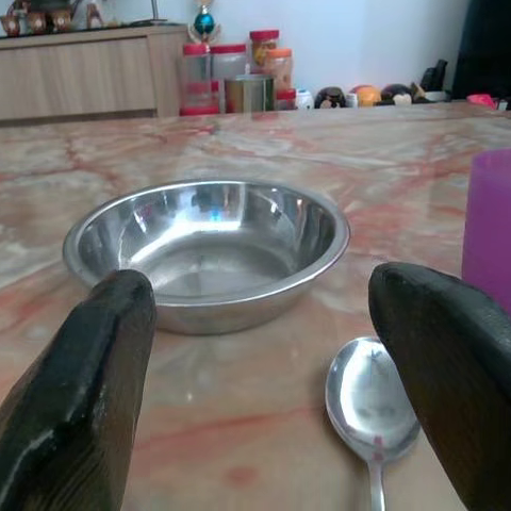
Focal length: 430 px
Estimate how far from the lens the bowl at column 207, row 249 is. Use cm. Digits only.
31.3
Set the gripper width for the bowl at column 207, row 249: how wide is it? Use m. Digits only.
0.156
